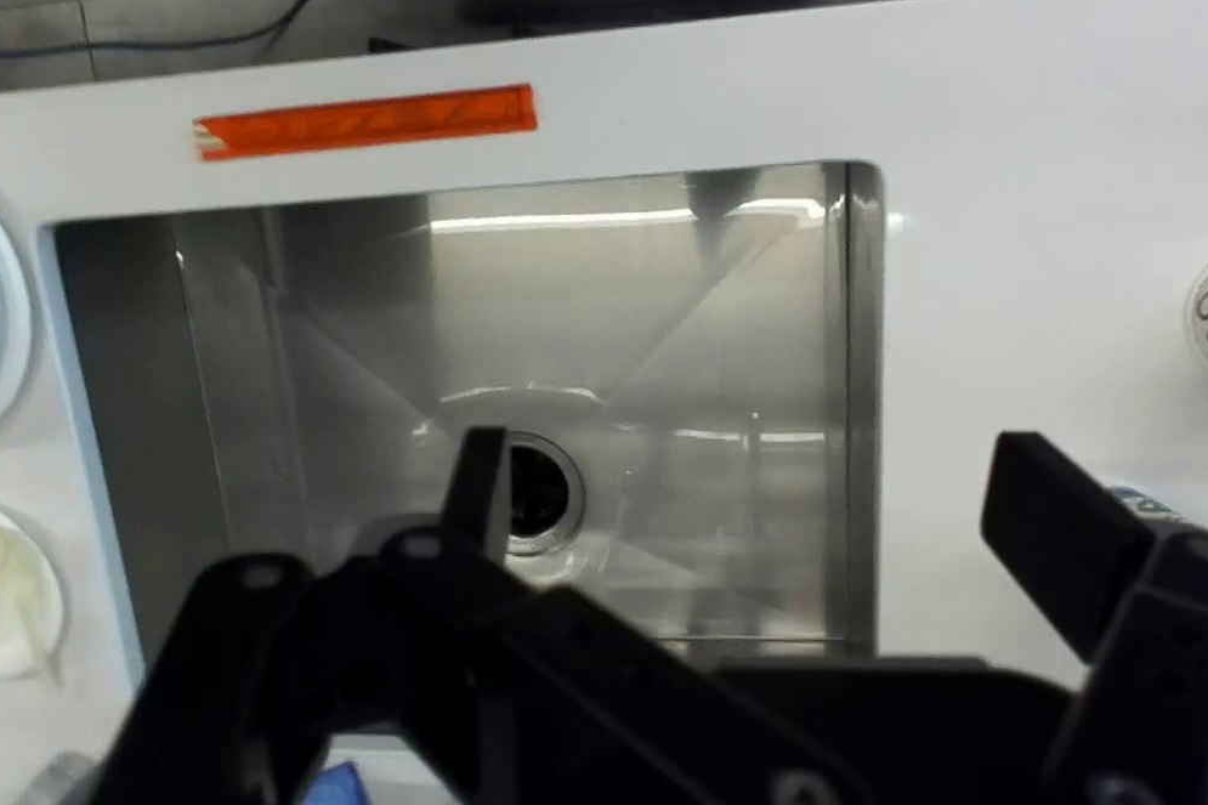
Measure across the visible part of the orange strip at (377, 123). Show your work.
Real size ≈ 22.8 cm
Endpoints: (195, 142), (535, 107)
Apparent size = √((535 - 195)² + (142 - 107)²) = 342 px
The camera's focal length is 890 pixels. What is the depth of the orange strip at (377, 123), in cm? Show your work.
Depth = focal length × real size / apparent size = 890 × 22.8 / 342 = 59.3 cm
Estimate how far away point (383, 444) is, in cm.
80.5
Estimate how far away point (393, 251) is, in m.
0.753
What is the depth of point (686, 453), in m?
0.762
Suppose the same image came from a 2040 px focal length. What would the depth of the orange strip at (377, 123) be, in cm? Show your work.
Depth = focal length × real size / apparent size = 2040 × 22.8 / 342 = 136.0 cm
